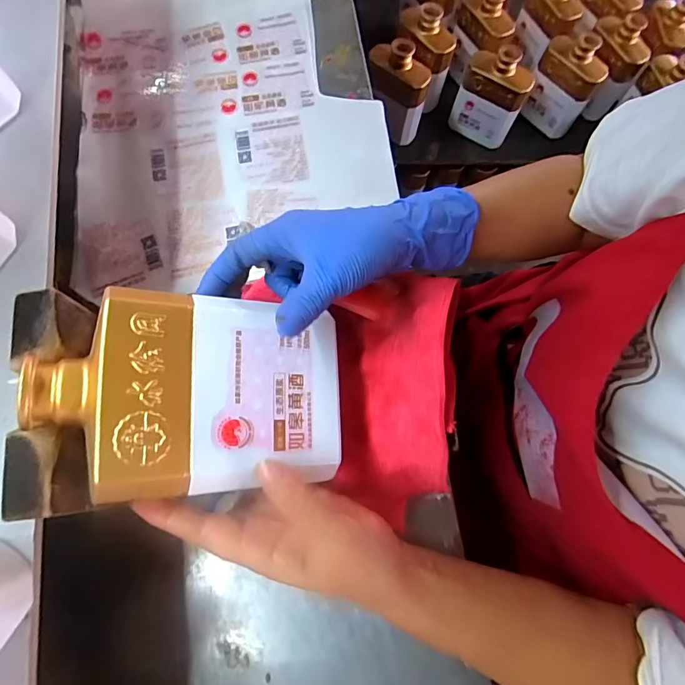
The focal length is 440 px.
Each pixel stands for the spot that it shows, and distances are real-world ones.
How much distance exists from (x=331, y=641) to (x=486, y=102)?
2.673 ft

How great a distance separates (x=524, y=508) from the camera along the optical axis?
15.78 inches

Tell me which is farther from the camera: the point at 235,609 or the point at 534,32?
the point at 534,32

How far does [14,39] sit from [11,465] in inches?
13.85

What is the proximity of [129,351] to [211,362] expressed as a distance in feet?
0.14

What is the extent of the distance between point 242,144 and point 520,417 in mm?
370

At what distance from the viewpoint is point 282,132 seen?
440mm

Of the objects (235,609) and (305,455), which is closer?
(305,455)

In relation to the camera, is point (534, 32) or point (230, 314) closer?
point (230, 314)

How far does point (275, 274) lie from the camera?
0.998 feet

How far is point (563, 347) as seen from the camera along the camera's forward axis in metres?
0.30

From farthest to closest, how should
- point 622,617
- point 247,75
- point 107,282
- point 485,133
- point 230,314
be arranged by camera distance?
point 485,133
point 247,75
point 107,282
point 622,617
point 230,314

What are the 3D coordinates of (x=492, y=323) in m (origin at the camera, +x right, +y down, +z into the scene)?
(0.162, -0.021, 0.477)

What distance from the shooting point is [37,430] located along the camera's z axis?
0.22 metres

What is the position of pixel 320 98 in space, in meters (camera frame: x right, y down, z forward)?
(-0.022, -0.247, 0.445)

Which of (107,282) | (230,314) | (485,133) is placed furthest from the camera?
(485,133)

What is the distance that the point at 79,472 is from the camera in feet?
0.75

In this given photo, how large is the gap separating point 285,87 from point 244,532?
1.384 ft

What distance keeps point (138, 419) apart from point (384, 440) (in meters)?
0.16

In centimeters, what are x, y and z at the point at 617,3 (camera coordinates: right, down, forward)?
(50.8, -62.6, 81.2)

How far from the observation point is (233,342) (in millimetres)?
250

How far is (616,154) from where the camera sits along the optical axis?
0.30 metres

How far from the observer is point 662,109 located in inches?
11.23
